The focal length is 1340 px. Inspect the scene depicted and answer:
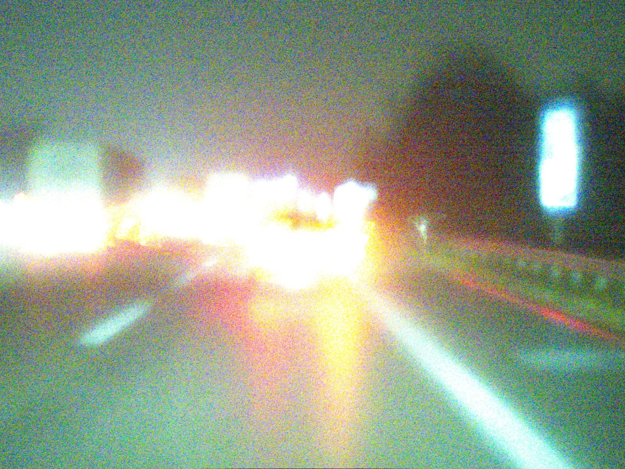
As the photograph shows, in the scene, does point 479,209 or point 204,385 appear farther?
point 479,209

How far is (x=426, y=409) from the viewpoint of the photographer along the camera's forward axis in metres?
10.5

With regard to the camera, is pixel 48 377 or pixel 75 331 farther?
pixel 75 331

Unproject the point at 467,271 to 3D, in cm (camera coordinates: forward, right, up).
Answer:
(3225, 372, -89)

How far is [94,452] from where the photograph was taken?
8.45 meters

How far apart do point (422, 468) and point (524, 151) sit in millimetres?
24786

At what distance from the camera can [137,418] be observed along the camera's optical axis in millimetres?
9663

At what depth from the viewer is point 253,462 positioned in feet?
26.7

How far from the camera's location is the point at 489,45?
31916mm

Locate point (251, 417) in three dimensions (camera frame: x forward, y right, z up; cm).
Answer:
(991, -45, -135)

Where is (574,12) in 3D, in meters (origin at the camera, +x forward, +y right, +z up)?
(31.57, 6.18, 5.19)

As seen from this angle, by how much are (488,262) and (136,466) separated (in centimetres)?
2489

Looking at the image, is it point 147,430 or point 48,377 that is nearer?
point 147,430

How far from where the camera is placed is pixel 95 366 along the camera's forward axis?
1295 cm

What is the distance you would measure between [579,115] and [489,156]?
91.3 inches

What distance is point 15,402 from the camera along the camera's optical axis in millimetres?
10542

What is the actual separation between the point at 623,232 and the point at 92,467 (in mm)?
25375

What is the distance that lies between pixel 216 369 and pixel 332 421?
2903mm

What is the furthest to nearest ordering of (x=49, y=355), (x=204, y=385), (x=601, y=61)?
(x=601, y=61) → (x=49, y=355) → (x=204, y=385)

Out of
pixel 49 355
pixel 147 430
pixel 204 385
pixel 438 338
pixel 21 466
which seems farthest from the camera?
pixel 438 338

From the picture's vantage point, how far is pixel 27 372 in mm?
12192

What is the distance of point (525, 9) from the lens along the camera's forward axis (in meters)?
31.7

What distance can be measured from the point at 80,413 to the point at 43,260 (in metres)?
37.8
